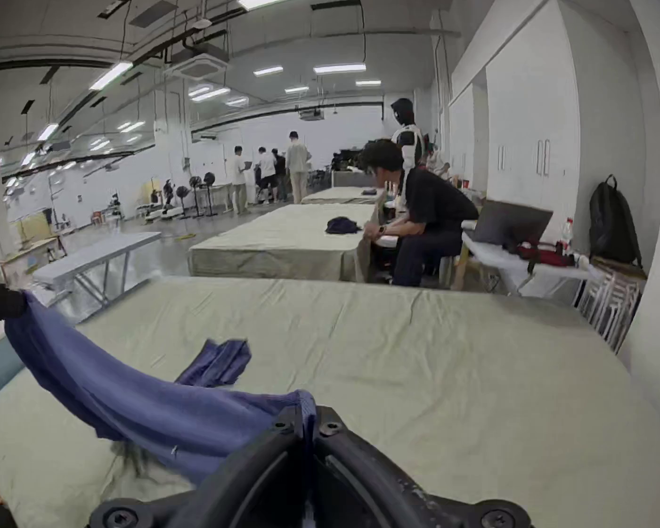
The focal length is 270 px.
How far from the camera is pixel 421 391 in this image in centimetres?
51.2

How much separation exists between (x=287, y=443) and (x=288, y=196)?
693.3 centimetres

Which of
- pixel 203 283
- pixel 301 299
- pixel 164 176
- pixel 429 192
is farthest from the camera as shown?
pixel 164 176

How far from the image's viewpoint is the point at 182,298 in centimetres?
95.1

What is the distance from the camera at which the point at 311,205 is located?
3.244m

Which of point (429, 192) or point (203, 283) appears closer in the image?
point (203, 283)

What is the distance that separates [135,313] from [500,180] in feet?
10.332

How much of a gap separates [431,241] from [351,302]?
2.603 ft

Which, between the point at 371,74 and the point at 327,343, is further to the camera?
the point at 371,74

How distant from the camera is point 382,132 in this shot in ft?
22.181

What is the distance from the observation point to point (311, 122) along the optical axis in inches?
269.60

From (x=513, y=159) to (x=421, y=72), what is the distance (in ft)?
19.570

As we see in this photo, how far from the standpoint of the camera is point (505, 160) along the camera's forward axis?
2177mm

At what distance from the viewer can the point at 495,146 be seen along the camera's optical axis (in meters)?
2.415

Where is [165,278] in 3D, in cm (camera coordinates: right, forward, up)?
(-80.8, 115.4, -5.5)

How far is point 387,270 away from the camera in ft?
7.771

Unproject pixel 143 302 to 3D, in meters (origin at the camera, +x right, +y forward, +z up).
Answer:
(-0.775, 0.926, -0.140)

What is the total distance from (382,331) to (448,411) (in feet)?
1.021

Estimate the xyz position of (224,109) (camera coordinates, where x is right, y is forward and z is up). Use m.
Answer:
(-3.102, 6.951, 4.808)

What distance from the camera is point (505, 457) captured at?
12.92 inches

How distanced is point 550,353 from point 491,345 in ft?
0.668

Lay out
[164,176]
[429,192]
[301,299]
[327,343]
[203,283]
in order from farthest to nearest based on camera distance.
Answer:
[164,176] > [429,192] > [203,283] > [301,299] > [327,343]

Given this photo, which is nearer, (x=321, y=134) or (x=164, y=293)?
(x=164, y=293)
